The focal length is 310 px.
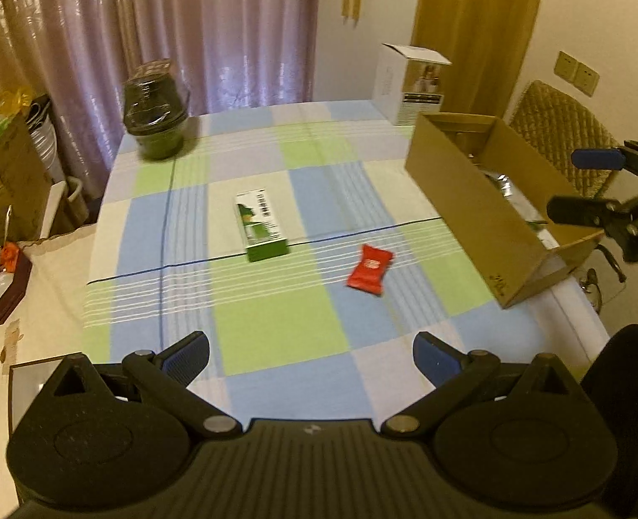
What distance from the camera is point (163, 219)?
1.440 feet

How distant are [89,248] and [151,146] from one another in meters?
0.409

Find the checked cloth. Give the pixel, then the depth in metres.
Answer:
(276,327), 0.351 metres

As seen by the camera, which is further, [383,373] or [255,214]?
[255,214]

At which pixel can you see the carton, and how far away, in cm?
(464, 193), 41.1 cm

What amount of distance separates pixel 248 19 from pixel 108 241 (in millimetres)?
1281

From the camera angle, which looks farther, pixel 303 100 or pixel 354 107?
pixel 303 100

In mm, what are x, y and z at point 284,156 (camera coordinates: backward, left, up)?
(-561, 64, 192)

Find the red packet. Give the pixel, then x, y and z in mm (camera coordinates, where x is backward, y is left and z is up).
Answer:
(370, 269), at (-399, -66, -13)

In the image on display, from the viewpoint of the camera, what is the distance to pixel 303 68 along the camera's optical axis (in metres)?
1.352

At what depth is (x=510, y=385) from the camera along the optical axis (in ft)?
0.253

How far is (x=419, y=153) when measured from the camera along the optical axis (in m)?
0.501

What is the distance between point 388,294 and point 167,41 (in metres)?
1.417

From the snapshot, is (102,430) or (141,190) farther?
(141,190)

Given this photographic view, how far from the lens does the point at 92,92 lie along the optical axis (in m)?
0.955

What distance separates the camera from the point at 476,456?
0.046m

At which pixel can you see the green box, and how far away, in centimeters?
(260, 223), 41.2 centimeters

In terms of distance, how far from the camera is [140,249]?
15.71 inches

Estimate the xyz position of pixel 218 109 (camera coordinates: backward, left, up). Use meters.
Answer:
(-1.418, 0.511, 0.768)

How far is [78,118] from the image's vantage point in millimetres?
1000

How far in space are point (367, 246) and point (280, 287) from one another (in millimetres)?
130
